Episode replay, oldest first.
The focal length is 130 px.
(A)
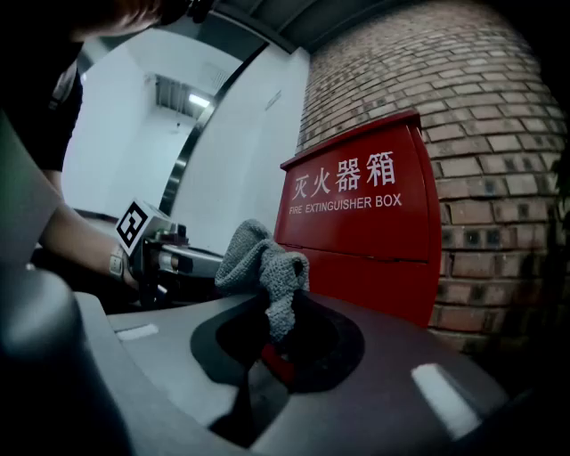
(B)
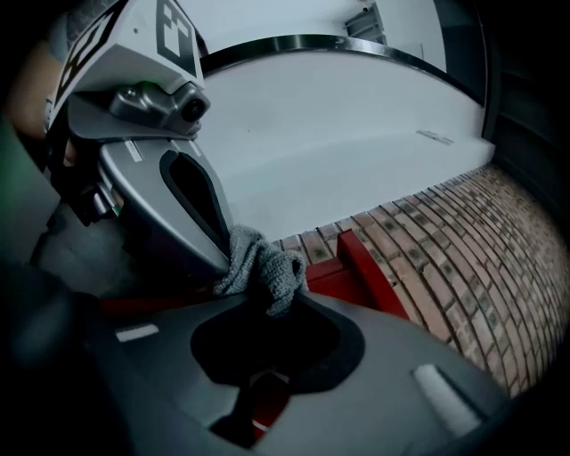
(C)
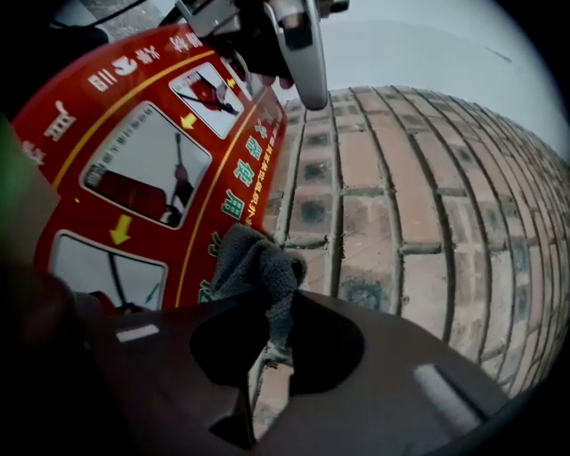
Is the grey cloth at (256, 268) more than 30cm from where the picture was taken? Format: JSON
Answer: {"answer": false}
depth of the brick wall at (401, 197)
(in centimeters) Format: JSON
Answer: {"answer_cm": 11.7}
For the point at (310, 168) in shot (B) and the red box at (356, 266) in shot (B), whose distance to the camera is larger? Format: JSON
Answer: {"answer": "point at (310, 168) in shot (B)"}
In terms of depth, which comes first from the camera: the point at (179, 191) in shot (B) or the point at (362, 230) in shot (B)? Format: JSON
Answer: {"answer": "point at (179, 191) in shot (B)"}
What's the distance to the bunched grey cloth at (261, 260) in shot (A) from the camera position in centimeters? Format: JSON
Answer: {"answer_cm": 10.4}
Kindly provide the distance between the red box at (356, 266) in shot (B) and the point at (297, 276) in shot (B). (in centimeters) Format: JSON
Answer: {"answer_cm": 5.0}
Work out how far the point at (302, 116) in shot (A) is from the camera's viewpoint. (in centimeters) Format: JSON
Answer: {"answer_cm": 77.4}
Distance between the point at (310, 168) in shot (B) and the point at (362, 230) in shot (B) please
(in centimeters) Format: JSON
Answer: {"answer_cm": 23.5}
